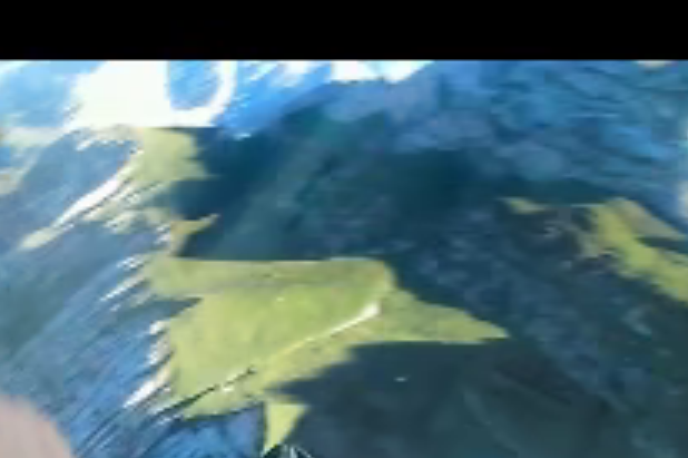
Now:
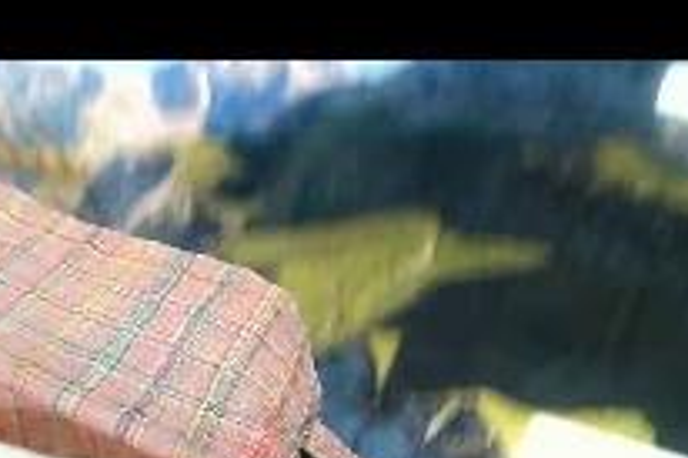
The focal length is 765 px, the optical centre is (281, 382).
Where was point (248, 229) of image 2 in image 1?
[184, 252]
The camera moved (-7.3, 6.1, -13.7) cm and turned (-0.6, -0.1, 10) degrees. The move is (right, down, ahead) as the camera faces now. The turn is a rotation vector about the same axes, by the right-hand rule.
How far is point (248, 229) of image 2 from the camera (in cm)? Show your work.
Match in image 1: (184, 252)
Lens distortion: small
With the camera's turn undone = (184, 252) rotated by (0.6, 0.1, -10) degrees = (163, 263)
Parallax in x = 163 - 248 = -85 px
Pixels from centre = 163 - 281 = -118 px
Depth = (focal length × move right - pixels from centre × move ahead) / parallax = (765 × (-7.3) - (-118) × (-13.7)) / (-85) = (-5584.5 - 1616.6) / (-85) = -7201.1 / (-85) = 84.7 cm
